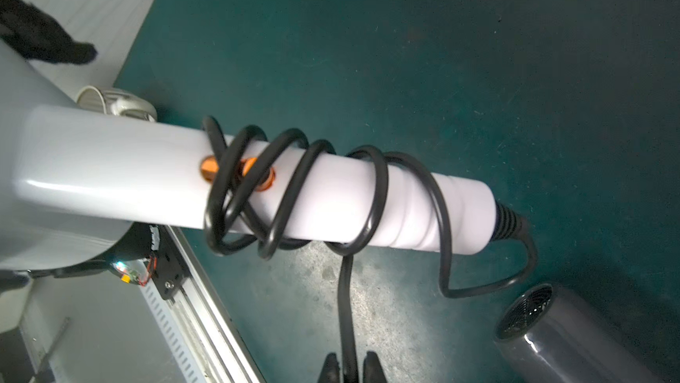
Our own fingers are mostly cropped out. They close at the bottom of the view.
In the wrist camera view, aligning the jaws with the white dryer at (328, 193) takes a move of 1 cm to the left and 5 cm up.
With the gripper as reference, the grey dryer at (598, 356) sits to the right.
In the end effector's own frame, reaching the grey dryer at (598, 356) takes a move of 17 cm to the right, 7 cm down and 6 cm forward.
